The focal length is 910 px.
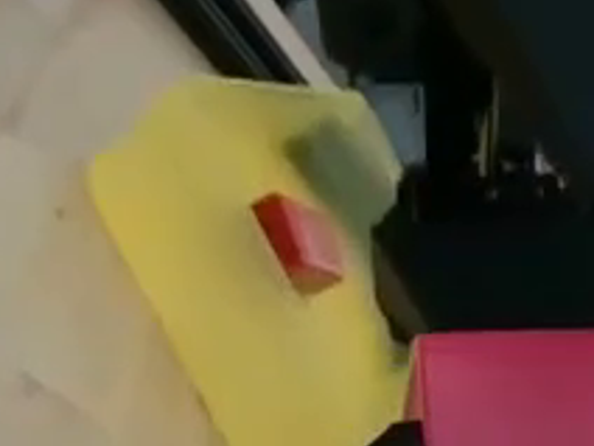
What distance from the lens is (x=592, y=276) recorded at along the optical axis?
0.544 ft

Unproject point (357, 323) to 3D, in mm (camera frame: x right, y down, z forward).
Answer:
(41, 67, 607)

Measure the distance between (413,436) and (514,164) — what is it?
9.9cm

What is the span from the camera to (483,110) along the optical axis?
0.594 ft

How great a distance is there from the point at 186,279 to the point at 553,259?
25.6cm

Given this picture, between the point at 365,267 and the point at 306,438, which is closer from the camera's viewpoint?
the point at 306,438

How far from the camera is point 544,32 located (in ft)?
0.30

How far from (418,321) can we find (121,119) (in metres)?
0.34

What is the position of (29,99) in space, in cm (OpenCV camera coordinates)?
(-11.0, -5.1, 42.5)

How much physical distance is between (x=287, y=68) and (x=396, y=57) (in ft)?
1.59

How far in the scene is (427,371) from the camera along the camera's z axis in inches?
3.98

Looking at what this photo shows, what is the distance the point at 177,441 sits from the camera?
0.39 metres

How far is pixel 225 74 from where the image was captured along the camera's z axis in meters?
0.61

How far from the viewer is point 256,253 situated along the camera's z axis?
15.46 inches

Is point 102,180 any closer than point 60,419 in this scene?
No

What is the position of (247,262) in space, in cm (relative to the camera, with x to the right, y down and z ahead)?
(-1.9, 1.7, 39.5)

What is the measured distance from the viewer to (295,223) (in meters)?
0.52

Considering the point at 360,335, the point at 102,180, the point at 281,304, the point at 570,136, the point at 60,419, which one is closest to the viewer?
the point at 570,136

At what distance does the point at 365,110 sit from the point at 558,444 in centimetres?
52.7

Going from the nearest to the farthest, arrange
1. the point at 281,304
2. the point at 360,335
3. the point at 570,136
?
the point at 570,136
the point at 281,304
the point at 360,335

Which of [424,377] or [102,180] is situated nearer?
[424,377]

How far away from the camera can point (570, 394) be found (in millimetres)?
98

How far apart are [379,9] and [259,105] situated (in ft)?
1.05
